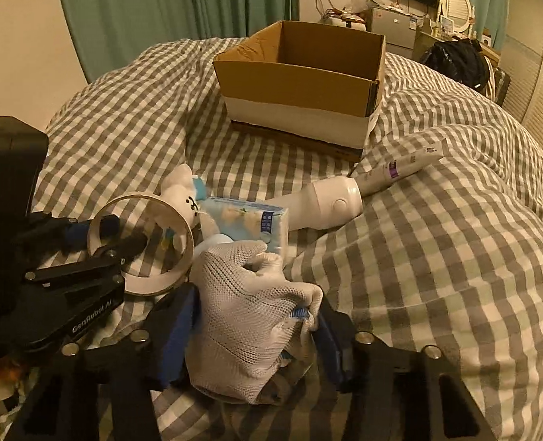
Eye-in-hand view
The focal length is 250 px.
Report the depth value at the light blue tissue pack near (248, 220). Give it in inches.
7.1 inches.

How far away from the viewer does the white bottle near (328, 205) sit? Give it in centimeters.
19.1 centimeters.

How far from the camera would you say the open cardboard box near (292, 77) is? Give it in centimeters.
21.0 centimeters.

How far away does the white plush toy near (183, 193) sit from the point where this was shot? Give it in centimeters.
19.3 centimeters.

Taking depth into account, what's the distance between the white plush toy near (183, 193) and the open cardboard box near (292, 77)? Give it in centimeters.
15.1 centimeters.

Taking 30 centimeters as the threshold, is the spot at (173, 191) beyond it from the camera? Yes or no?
No.

